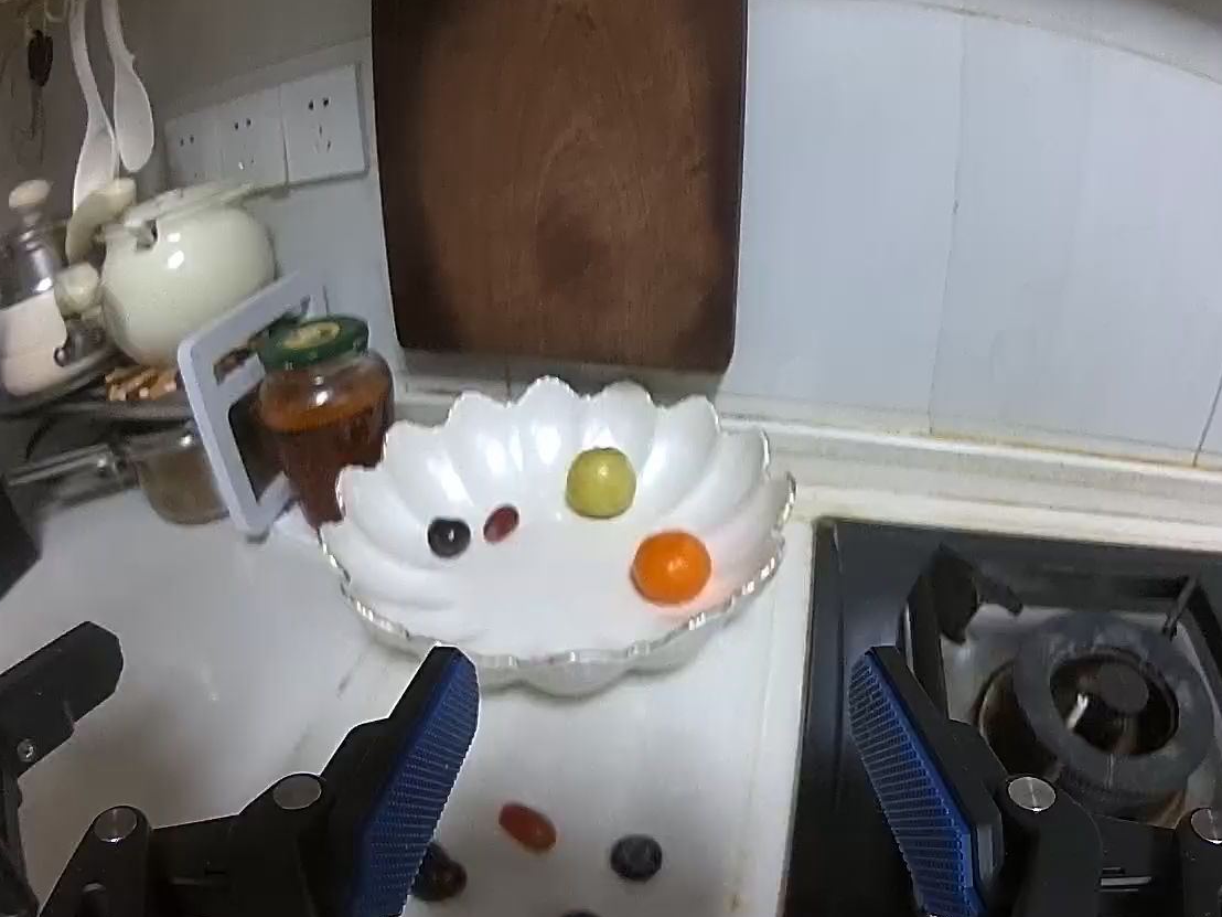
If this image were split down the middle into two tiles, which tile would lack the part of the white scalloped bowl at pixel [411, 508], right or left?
right
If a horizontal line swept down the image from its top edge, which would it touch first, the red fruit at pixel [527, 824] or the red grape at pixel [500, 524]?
the red grape
